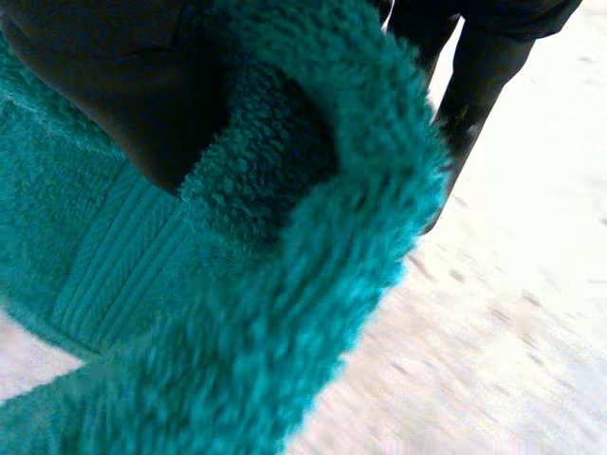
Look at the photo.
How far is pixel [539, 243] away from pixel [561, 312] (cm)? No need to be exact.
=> 10
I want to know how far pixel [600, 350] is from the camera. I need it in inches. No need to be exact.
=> 20
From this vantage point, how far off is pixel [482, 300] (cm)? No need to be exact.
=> 51
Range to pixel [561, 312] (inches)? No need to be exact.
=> 20
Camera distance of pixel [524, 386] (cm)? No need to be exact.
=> 48
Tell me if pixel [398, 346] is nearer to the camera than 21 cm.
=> no
